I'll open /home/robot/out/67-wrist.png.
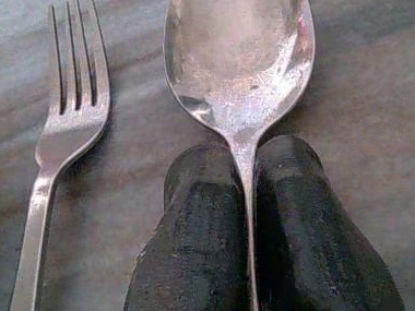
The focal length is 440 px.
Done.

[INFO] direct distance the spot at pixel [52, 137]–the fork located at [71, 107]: 1.1 cm
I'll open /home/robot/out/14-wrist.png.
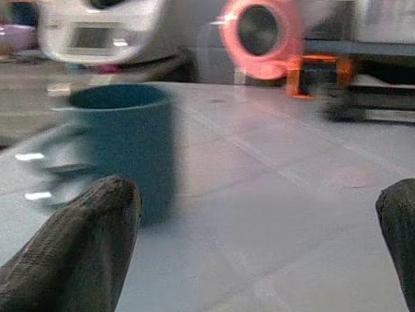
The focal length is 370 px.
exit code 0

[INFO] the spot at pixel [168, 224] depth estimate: 27.5 cm
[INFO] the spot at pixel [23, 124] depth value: 50.9 cm
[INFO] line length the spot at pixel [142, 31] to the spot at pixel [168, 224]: 63.1 cm
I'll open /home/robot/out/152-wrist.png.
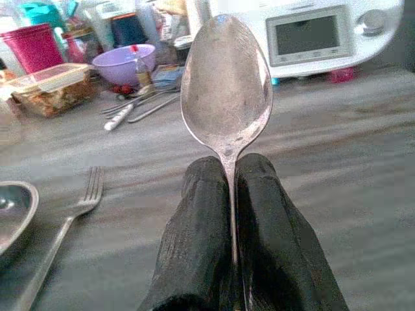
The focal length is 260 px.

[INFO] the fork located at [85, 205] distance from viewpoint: 25.0 cm
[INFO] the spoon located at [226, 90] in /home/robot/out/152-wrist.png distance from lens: 11.4 cm
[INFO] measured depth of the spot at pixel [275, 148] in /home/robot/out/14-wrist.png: 40.8 cm
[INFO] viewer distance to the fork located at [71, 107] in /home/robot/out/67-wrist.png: 12.8 cm
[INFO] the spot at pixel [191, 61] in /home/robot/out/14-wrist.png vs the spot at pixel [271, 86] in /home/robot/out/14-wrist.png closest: the spot at pixel [271, 86] in /home/robot/out/14-wrist.png
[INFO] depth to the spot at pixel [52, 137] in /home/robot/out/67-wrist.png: 12.2 cm
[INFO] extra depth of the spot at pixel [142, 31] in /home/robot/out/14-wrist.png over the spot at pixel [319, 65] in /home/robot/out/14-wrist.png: 22.7 cm
